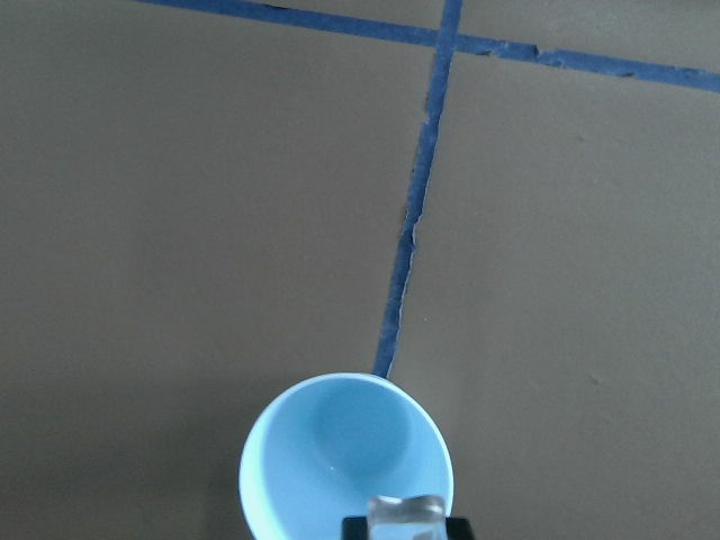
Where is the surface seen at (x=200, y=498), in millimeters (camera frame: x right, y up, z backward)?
(-84, -120, -271)

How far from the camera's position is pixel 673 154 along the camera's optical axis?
10.61 inches

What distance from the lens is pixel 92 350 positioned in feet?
0.920

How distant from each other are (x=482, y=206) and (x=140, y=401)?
20.9 centimetres

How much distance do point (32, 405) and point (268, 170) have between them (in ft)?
0.591

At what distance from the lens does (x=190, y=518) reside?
271 mm

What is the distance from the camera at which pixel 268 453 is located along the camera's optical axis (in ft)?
0.712

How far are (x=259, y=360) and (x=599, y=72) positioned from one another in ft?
0.772

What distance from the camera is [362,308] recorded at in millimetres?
273

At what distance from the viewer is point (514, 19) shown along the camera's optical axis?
27.9 centimetres

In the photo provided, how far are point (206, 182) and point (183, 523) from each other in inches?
7.10

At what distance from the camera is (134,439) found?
276 millimetres

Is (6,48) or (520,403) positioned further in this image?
(6,48)

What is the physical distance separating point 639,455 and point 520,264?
0.111 meters

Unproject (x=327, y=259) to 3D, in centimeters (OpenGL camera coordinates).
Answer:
(-1.8, 0.5, -27.6)

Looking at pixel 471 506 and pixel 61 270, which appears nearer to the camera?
pixel 471 506

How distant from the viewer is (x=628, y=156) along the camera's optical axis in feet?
0.888

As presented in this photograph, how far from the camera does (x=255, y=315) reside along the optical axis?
277 mm

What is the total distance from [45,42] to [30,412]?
0.207 metres

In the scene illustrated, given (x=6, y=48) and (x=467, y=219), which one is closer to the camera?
(x=467, y=219)

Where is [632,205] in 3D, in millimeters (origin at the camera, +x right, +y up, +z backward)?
(140, 33, -269)
